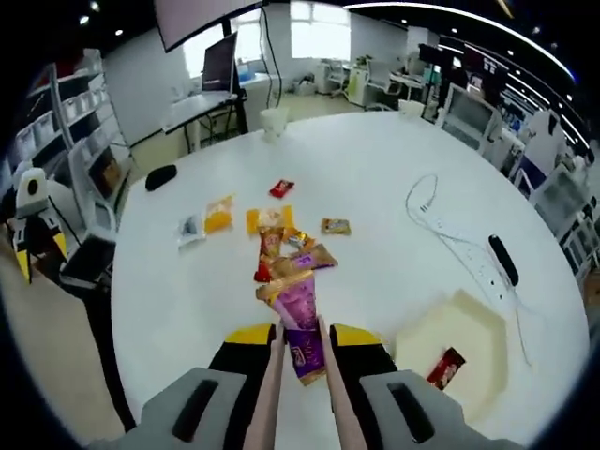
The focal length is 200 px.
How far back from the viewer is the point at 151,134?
3022 millimetres

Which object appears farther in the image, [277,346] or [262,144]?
[262,144]

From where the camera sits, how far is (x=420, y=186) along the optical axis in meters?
0.369

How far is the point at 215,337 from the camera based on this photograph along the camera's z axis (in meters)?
0.201

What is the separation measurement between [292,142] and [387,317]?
0.458 metres

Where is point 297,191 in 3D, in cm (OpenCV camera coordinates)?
(-1.0, -7.4, 35.6)

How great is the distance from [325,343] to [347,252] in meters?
0.199

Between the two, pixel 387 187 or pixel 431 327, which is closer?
pixel 431 327

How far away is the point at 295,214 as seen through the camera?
32.1 centimetres

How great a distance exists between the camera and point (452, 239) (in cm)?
28.0

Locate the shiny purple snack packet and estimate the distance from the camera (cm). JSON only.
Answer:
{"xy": [296, 309], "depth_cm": 12.5}

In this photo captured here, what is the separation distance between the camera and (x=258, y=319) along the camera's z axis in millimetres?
218

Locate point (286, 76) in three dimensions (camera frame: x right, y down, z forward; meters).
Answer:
(-0.391, -3.636, 3.582)

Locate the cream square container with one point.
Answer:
[461,349]

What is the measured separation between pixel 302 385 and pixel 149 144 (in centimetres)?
423.3

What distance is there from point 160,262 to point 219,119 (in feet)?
9.711

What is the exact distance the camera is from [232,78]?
0.465 m

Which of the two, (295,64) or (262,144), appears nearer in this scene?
(262,144)

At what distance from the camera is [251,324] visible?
21.3cm

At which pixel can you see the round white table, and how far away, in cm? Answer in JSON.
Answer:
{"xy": [375, 197], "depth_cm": 34.4}
